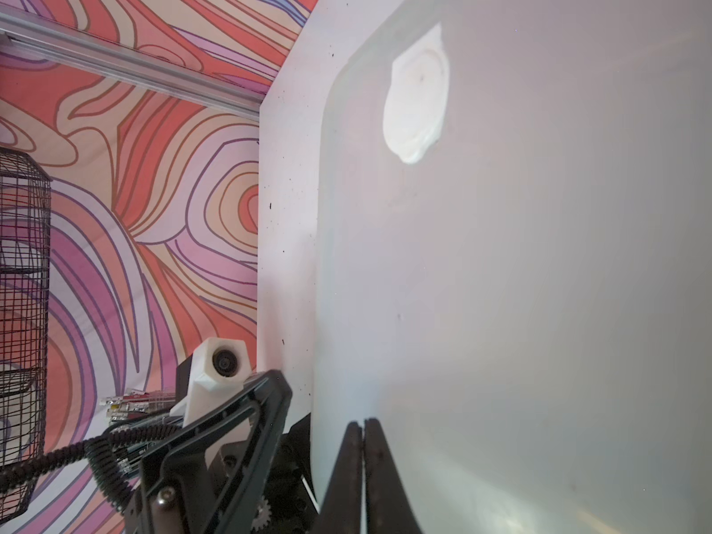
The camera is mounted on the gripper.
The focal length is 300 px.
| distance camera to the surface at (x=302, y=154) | 37.1 cm. |
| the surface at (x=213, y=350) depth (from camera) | 22.2 cm. |
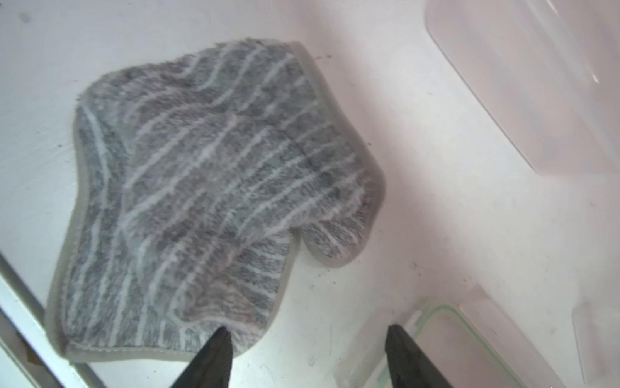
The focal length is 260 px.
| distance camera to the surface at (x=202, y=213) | 12.6 cm. |
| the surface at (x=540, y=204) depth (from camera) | 24.3 cm. |
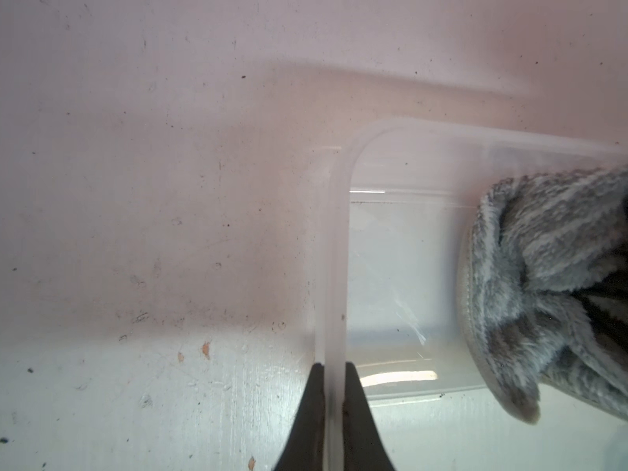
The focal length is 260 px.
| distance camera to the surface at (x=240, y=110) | 14.3 cm. |
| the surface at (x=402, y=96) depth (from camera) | 15.5 cm. |
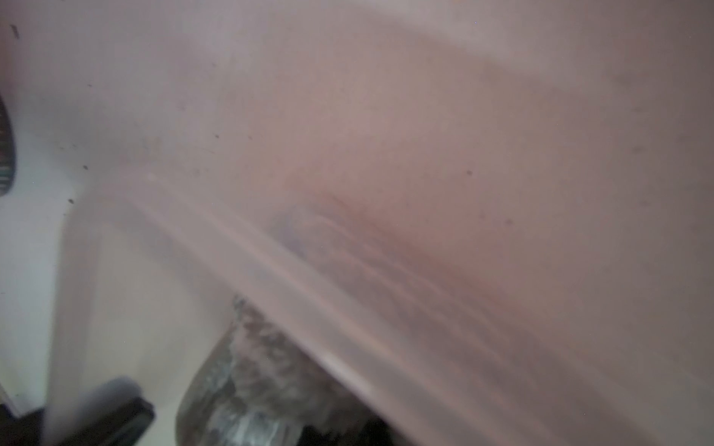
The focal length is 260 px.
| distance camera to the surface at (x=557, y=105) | 7.1 cm. |
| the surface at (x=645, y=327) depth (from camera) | 7.3 cm. |
